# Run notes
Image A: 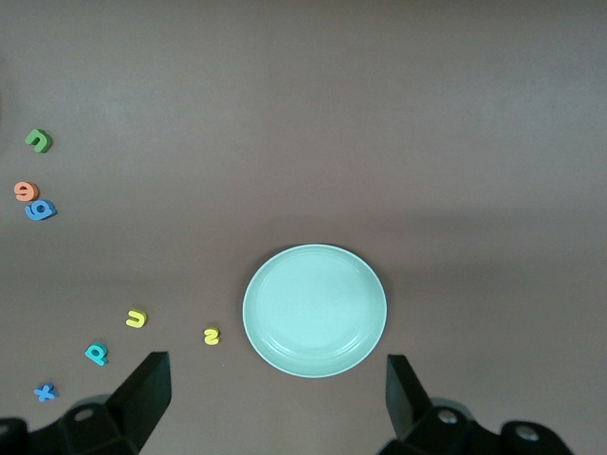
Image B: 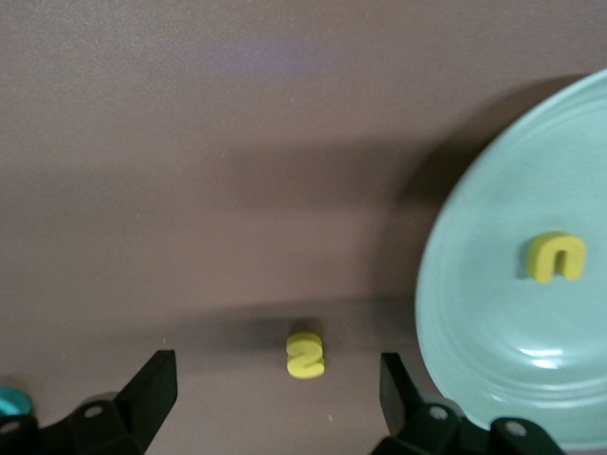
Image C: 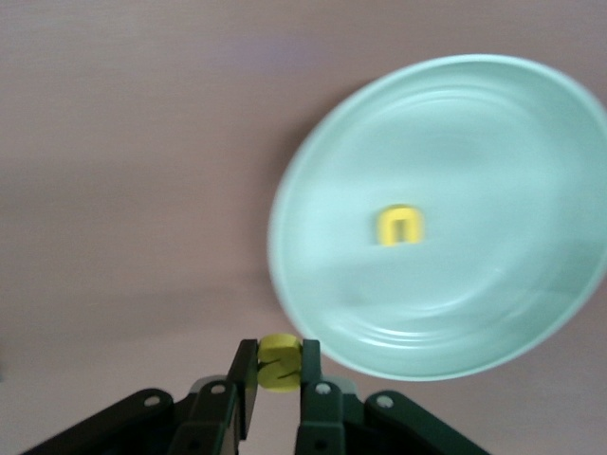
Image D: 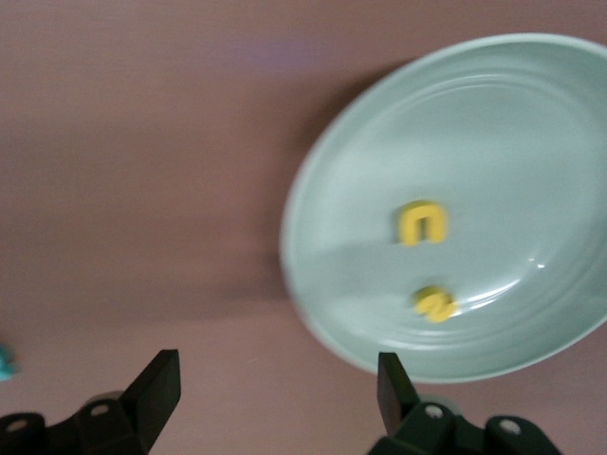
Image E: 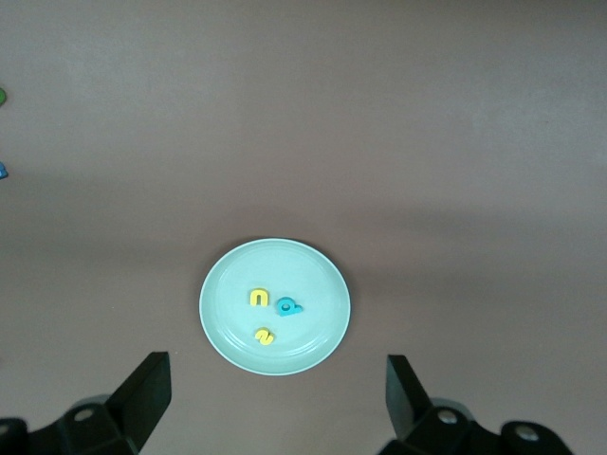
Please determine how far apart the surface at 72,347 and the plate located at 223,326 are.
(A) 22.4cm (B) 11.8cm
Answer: A
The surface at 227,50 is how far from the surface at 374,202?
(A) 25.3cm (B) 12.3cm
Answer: A
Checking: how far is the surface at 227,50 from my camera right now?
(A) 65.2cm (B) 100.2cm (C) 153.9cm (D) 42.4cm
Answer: D
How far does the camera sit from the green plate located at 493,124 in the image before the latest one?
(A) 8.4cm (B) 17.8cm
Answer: B
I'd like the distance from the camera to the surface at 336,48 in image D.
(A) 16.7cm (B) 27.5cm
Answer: A
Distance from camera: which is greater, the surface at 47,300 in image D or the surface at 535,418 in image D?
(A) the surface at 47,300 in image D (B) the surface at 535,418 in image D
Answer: B
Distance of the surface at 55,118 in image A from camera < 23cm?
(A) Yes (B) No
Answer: B
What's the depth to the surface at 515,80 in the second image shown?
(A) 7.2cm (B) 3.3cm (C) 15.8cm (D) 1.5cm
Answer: C
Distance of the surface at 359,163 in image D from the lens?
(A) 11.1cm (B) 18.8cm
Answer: B
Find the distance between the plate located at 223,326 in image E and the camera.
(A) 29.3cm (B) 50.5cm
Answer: B
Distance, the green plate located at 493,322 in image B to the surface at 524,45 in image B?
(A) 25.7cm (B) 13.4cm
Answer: B
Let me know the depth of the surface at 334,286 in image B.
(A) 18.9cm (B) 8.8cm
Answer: A
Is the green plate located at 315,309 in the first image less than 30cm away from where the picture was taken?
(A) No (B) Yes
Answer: A
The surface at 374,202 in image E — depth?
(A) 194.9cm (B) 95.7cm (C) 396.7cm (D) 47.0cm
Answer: D
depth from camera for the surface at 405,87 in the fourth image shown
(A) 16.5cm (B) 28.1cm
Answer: A
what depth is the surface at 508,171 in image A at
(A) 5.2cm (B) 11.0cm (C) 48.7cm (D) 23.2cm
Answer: C
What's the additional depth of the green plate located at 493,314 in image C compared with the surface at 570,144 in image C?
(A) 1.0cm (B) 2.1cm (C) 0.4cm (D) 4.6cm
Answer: D
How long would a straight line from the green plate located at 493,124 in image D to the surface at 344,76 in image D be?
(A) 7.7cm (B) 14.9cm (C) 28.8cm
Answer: A
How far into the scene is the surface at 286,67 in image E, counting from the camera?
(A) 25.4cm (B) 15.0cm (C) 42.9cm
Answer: C
